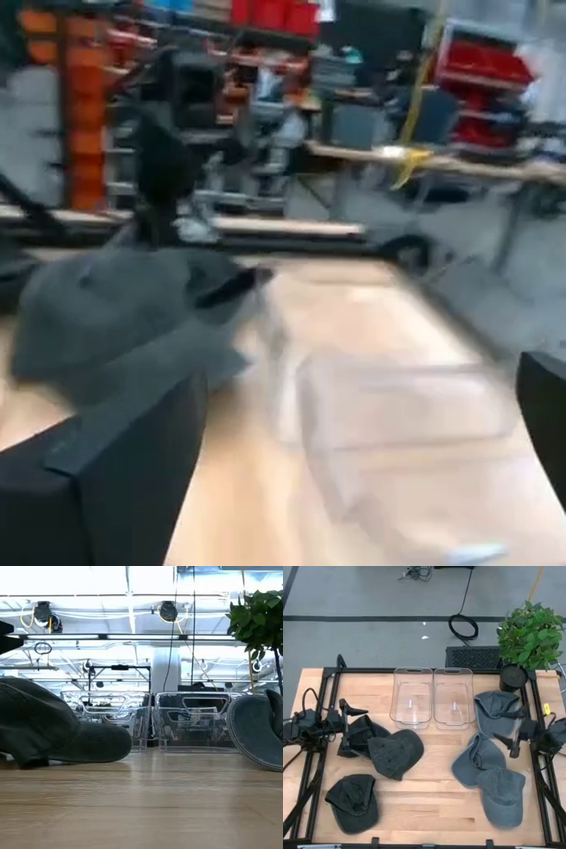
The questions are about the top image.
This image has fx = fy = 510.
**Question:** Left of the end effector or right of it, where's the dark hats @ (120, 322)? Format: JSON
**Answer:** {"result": "left"}

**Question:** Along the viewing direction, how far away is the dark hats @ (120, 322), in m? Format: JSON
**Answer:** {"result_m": 0.427}

